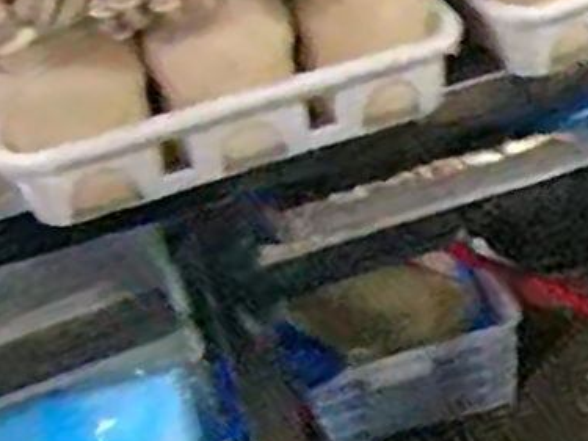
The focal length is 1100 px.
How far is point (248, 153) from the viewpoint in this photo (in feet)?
3.518

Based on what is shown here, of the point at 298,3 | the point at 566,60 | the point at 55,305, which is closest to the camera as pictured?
the point at 298,3

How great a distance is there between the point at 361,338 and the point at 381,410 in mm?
139

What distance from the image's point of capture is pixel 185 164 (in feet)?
3.487

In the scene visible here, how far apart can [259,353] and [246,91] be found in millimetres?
839

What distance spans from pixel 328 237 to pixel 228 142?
0.255m

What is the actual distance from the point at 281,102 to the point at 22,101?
0.766 feet

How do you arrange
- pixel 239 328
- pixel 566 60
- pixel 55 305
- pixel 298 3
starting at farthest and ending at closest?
pixel 55 305 → pixel 239 328 → pixel 566 60 → pixel 298 3

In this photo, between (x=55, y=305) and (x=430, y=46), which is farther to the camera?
(x=55, y=305)

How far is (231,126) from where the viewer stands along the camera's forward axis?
3.433ft

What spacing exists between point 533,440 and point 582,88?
0.785 metres

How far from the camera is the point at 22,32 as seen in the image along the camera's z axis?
3.053 feet

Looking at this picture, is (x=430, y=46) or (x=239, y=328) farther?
(x=239, y=328)

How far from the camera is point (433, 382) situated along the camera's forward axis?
187.2 centimetres

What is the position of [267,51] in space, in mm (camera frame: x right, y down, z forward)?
(-25, -160, 1038)

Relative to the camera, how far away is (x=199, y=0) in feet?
3.035

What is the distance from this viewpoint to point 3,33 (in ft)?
3.043

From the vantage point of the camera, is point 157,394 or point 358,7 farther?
point 157,394

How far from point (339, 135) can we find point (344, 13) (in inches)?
5.04

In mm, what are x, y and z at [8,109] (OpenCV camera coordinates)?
(-260, -103, 1036)

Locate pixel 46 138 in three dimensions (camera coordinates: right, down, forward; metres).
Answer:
(-0.235, -0.079, 1.077)

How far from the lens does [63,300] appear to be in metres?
2.295

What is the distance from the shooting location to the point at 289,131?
1065 mm
